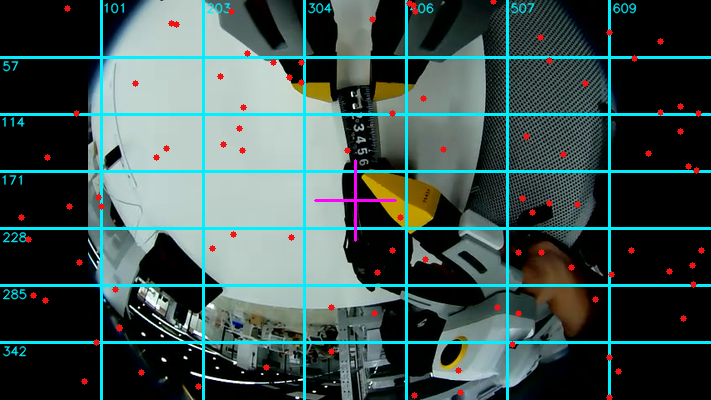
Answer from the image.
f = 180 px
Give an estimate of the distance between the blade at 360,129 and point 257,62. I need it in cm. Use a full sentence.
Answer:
Taking depth into account, the blade at 360,129 and point 257,62 are 10.6 cm apart.
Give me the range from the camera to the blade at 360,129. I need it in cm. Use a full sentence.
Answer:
The estimated depth of the blade at 360,129 from the camera is 11.7 cm.
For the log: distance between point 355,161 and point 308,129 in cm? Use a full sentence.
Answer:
The segment joining point 355,161 and point 308,129 has a length of 4.9 cm.
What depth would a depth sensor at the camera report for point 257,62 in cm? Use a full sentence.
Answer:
Measured from the camera, point 257,62 is 10.1 cm away.
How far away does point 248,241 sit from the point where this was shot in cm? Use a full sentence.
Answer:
From the viewpoint of this photo, point 248,241 is 21.5 cm away.
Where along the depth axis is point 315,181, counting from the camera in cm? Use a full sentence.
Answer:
Point 315,181 appears at a camera distance of 16.8 cm.
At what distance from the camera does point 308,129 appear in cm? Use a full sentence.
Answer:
Point 308,129 sits 14.0 cm from the camera.
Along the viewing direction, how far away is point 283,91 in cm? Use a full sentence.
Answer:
Point 283,91 lies at roughly 11.9 cm from the camera.
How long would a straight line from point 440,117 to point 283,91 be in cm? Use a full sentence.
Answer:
The Euclidean distance from point 440,117 to point 283,91 measures 13.8 cm.
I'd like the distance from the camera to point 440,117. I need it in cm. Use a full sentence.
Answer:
In camera coordinates, point 440,117 has a depth of 13.8 cm.
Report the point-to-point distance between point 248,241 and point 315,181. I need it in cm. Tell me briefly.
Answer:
Straight-line distance, point 248,241 to point 315,181: 15.0 cm.
